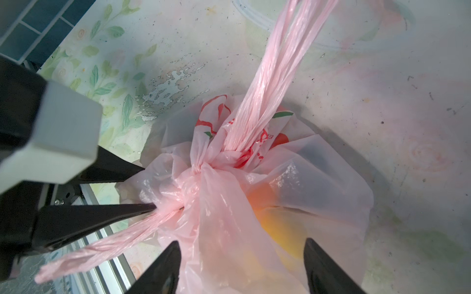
### Determine whether the table cover at <382, 89> is positioned to the right of the gripper in the frame.
yes

### Along the gripper's pointing direction, would the table cover at <382, 89> lie beyond a 9 centimeters advance?
yes

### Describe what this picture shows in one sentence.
A gripper with black fingers is at a tied, translucent pink plastic bag with something yellow inside, resting on a pale surface with a green leaf pattern.

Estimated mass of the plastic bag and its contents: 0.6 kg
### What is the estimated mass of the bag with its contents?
0.6 kg

### Up or down relative to the camera picture to get the arm pointing at the table cover at <382, 89>?
up

